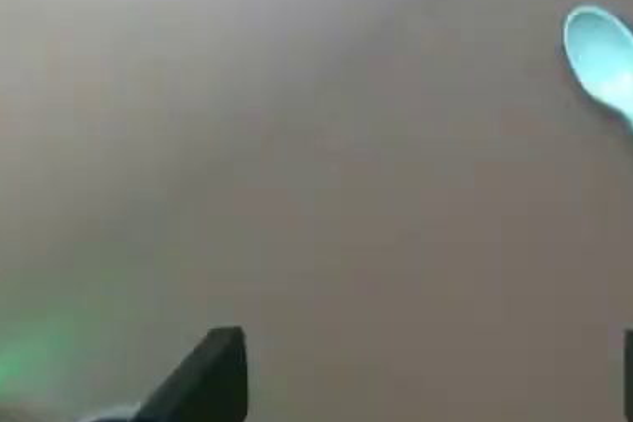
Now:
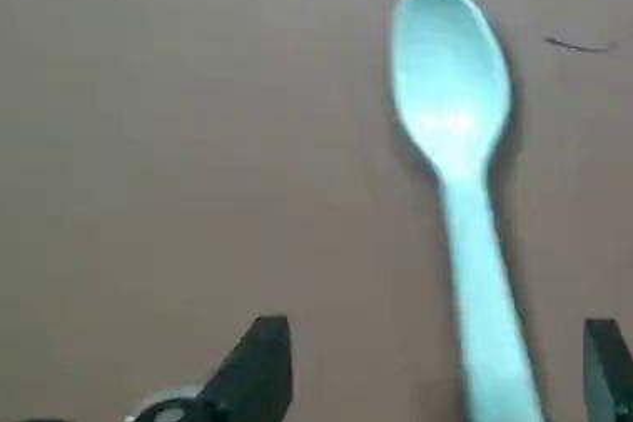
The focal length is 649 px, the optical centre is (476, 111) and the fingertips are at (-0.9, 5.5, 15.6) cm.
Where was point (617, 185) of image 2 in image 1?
out of view
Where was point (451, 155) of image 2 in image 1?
[625, 99]
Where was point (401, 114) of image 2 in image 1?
[587, 88]
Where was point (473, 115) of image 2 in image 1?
[629, 73]
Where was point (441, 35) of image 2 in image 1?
[593, 36]
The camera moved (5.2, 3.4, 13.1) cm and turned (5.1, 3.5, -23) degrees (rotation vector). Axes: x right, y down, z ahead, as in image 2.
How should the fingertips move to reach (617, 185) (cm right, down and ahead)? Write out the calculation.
Same point in image 1: out of view, so can't triangulate
Depth ≈ 18.7 cm
Right of the camera = (x − centre x) × depth ÷ focal length = (617 − 476) × 18.7 ÷ 649 = 4.1 cm
Down from the camera = (y − centre y) × depth ÷ focal length = (185 − 111) × 18.7 ÷ 649 = 2.1 cm
From the fingertips = (right, down, depth) − fingertips = (4.1, 2.1, 18.7) − (-0.9, 5.5, 15.6) = (5.0, -3.4, 3.1) cm
Between the fingers? no
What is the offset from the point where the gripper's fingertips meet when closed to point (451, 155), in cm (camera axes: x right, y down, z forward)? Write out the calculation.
Same point in image 1: (625, 99)
Lens distortion: small
Corrected for the turn = (625, 99) rotated by (-5.1, -3.5, 23) degrees = (567, 206)
Parallax in x = 567 − 451 = 116 px
Pixels from centre = 567 − 476 = 91 px
Depth = (focal length × move right − pixels from centre × move ahead) ÷ parallax = (649 × 5.2 − 91 × 13.1) ÷ 116 = (3374.8 − 1192.1) ÷ 116 = 2182.7 ÷ 116 = 18.8 cm
Right of the camera = (x − centre x) × depth ÷ focal length = (451 − 476) × 18.8 ÷ 649 = -0.7 cm
Down from the camera = (y − centre y) × depth ÷ focal length = (155 − 111) × 18.8 ÷ 649 = 1.3 cm
From the fingertips = (right, down, depth) − fingertips = (-0.7, 1.3, 18.8) − (-0.9, 5.5, 15.6) = (0.2, -4.2, 3.2) cm
Between the fingers? no
